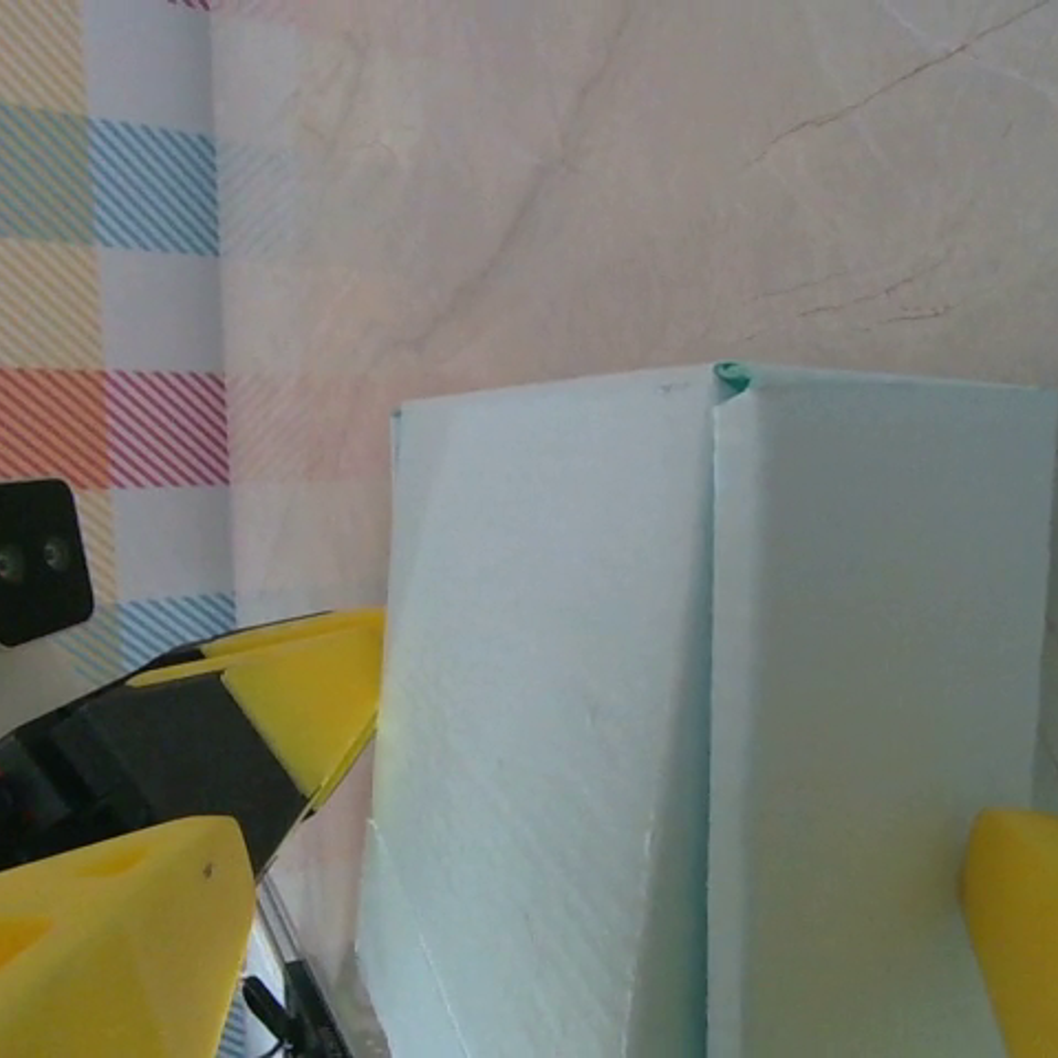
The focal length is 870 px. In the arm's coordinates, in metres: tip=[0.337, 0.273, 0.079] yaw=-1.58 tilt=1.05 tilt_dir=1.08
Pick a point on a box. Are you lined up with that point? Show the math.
Box: pixel (710, 706)
Where the gripper would land if lowered vertically: (606, 857)
Error right in the image ≈ 0.015 m
Error up in the image ≈ 0.019 m
Image right, in the arm's axes = (cos(yaw), sin(yaw)) = (cos(-1.58), sin(-1.58)) = (-0.009, -1.000)
Image up, in the arm's axes = (-sin(yaw), cos(yaw)) = (1.000, -0.009)
Move = error right × image right + error up × image up = 0.015 × (-0.009, -1.000) + 0.019 × (1.000, -0.009) = (0.019, -0.015) m
Target = tip + move = (0.337, 0.273) + (0.019, -0.015) = (0.356, 0.258) m
Length of the move = √(0.019² + (-0.015)²) = 0.024 m
Lined up (within 0.02 m)? 0.024 ≥ 0.02, so no
